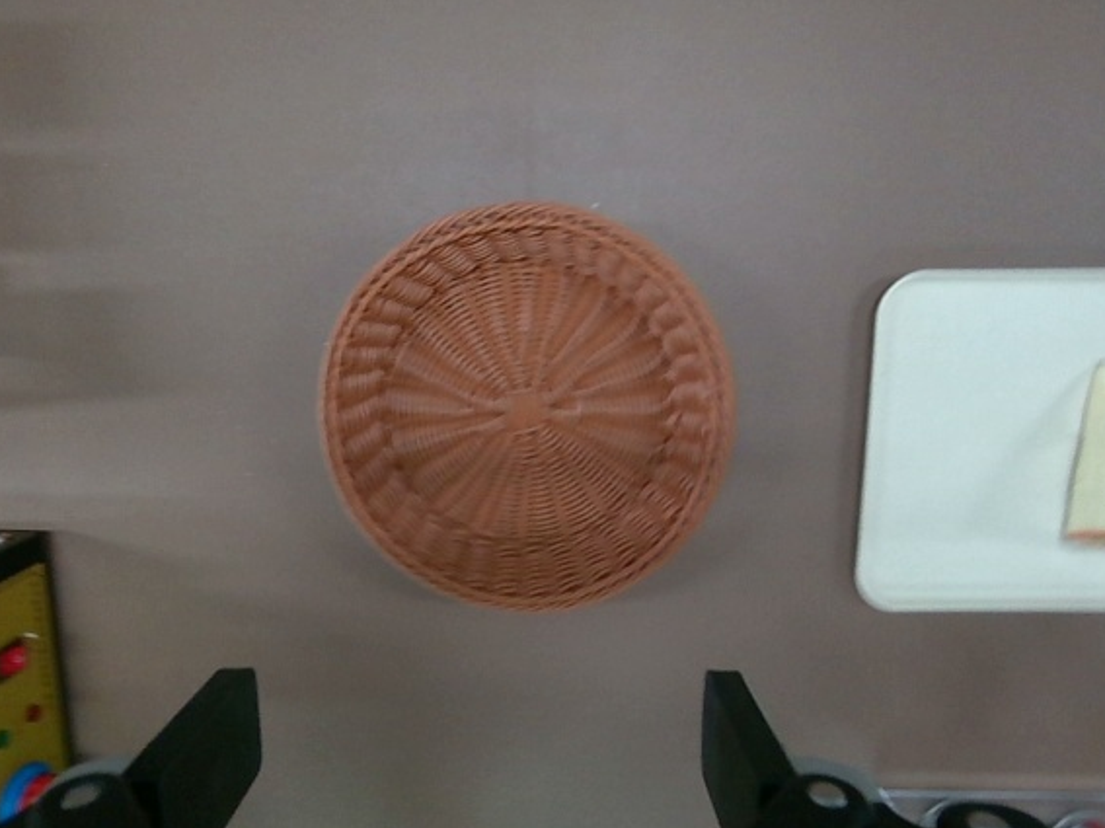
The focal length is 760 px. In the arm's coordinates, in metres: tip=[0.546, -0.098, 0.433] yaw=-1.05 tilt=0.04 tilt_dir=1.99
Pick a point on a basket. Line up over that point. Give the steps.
Basket: pixel (523, 404)
Where the gripper would land: (545, 418)
Error right in the picture ~ -0.016 m
Error up in the picture ~ 0.012 m
Picture right, in the arm's axes = (cos(yaw), sin(yaw)) = (cos(-1.05), sin(-1.05)) = (0.498, -0.867)
Picture up, in the arm's axes = (-sin(yaw), cos(yaw)) = (0.867, 0.498)
Move = error right * picture right + error up * picture up = -0.016 * (0.498, -0.867) + 0.012 * (0.867, 0.498) = (0.002, 0.020) m
Target = tip + move = (0.546, -0.098) + (0.002, 0.020) = (0.548, -0.078) m
Distance to move = sqrt(0.002**2 + 0.020**2) = 0.02010 m
Lined up before moving (within 0.02 m)? 0.02010 >= 0.02, so no
